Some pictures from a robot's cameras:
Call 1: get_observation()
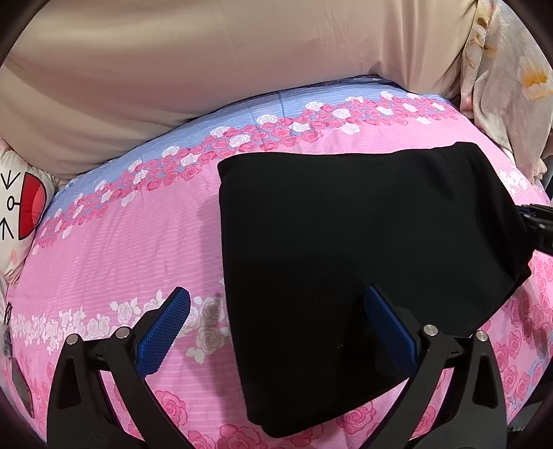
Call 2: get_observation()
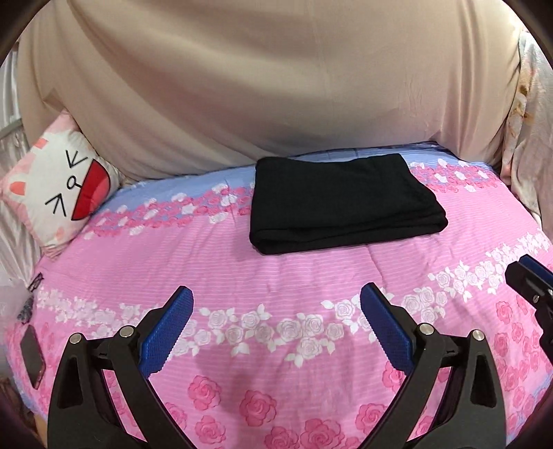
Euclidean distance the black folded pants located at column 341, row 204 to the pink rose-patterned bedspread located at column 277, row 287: 0.145 m
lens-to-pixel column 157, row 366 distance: 0.063 m
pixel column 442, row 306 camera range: 0.183 m
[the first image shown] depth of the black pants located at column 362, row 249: 0.131 m
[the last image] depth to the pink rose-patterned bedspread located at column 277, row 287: 0.254 m
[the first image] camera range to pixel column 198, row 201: 0.258 m
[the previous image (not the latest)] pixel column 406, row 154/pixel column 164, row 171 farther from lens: Pixel column 164, row 171
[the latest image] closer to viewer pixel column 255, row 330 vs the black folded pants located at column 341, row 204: Pixel column 255, row 330
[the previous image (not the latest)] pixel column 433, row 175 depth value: 0.157 m
